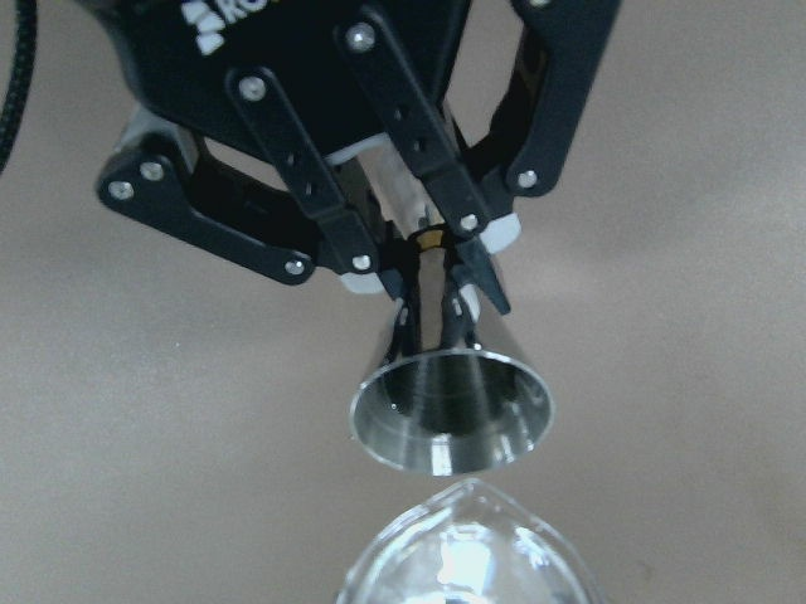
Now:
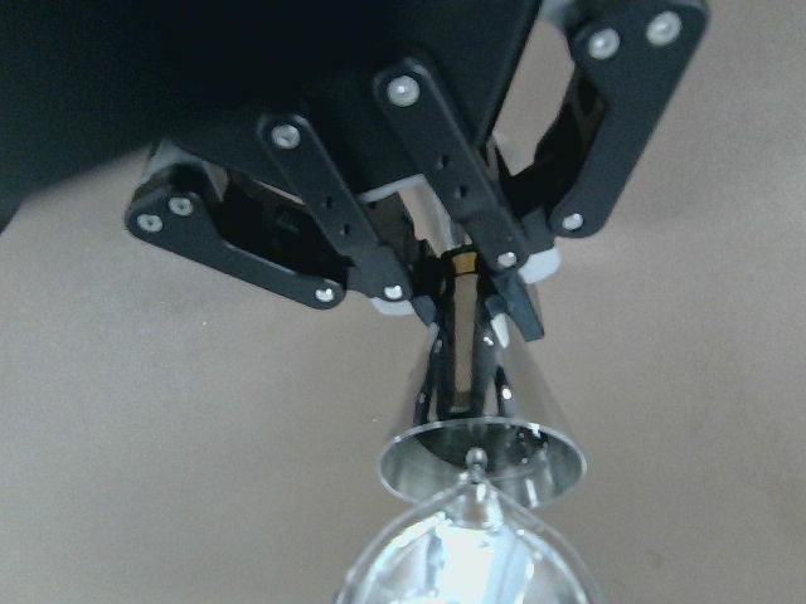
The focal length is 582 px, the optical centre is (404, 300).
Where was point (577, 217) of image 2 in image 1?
[531, 173]
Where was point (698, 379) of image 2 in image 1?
[669, 376]
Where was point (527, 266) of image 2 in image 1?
[488, 232]
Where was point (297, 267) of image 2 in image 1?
[266, 240]
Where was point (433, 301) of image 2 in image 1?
[400, 273]
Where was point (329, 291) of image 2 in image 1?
[299, 264]
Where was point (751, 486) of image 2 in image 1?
[731, 484]
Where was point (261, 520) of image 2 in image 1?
[239, 553]
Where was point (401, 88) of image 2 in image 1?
[358, 36]
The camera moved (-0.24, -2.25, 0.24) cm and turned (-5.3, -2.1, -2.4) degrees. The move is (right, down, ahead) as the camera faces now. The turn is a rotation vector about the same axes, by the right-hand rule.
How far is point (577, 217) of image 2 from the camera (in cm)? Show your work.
Same point in image 1: (531, 173)
Lens distortion: small
Without the rotation = (531, 173) rotated by (5.3, 2.1, 2.4) degrees = (564, 120)
Shift in y = 120 - 217 = -97 px
Pixels from centre = 120 - 300 = -180 px
Depth = (focal length * move down - pixels from centre * move ahead) / shift = (582 * (-2.25) - (-180) * 0.24) / (-97) = (-1309.5 - (-43.2)) / (-97) = -1266.3 / (-97) = 13.1 cm
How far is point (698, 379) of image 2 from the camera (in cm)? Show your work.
Same point in image 1: (669, 376)
Lens distortion: small
Without the rotation = (669, 376) rotated by (5.3, 2.1, 2.4) degrees = (690, 334)
Shift in y = 334 - 379 = -45 px
Pixels from centre = 334 - 300 = 34 px
Depth = (focal length * move down - pixels from centre * move ahead) / shift = (582 * (-2.25) - 34 * 0.24) / (-45) = (-1309.5 - 8.16) / (-45) = -1317.66 / (-45) = 29.3 cm
